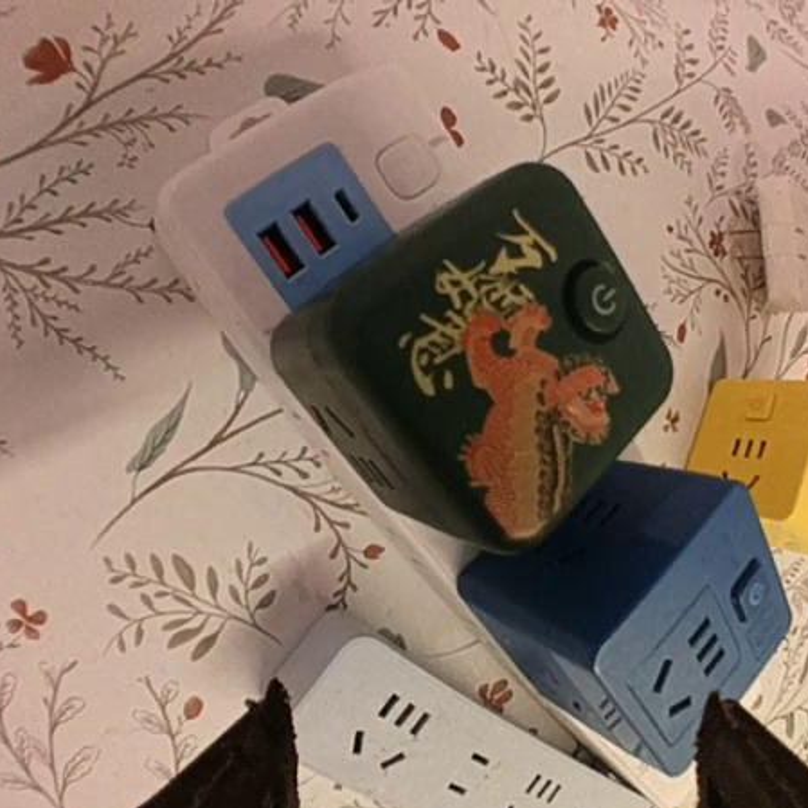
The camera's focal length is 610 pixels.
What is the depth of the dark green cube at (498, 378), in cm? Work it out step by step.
Real size ~ 5.5 cm
Edge pixels: (396, 238), (583, 494)
Apparent size = sqrt((583 - 396)**2 + (494 - 238)**2) = 317 px
Distance = focal length * real size / apparent size = 610 * 5.5 / 317 = 10.6 cm
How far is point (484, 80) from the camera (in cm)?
19.3
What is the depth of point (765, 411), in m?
0.231
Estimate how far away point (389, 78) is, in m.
0.145
